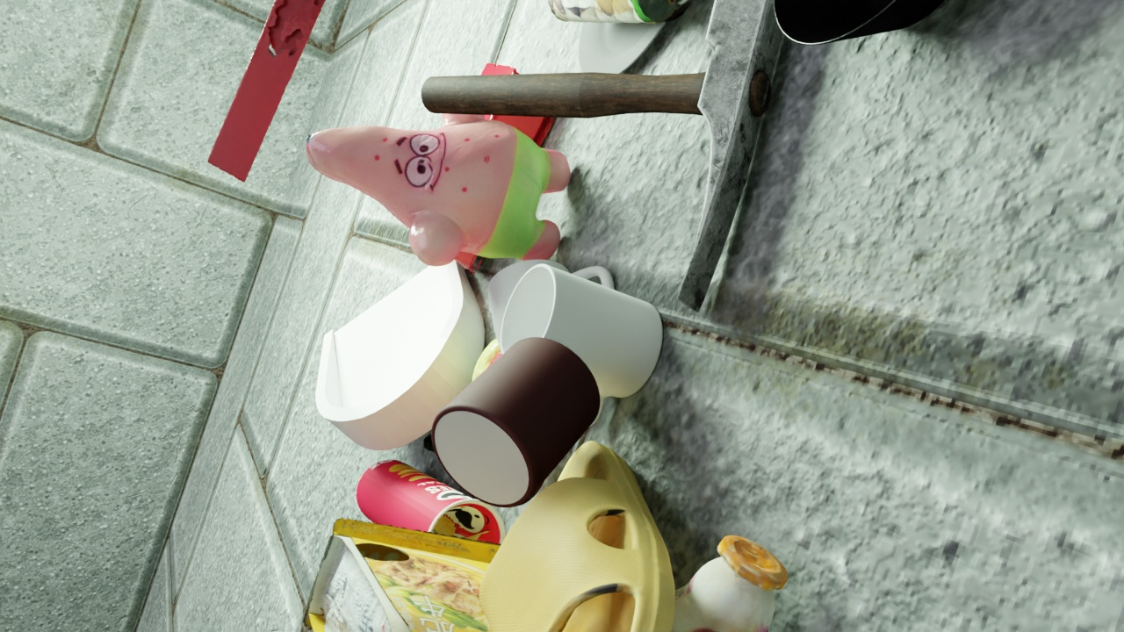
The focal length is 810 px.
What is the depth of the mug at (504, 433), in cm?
50.7
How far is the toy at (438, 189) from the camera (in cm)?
71.2
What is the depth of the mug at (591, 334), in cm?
57.4
